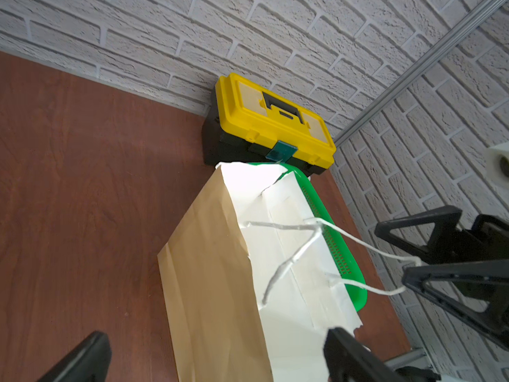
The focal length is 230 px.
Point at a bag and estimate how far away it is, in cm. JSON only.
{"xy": [248, 351], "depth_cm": 21.3}
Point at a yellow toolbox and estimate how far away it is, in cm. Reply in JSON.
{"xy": [257, 128], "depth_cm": 54.0}
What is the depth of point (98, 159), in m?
0.481
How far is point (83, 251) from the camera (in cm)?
38.7
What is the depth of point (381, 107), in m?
0.830
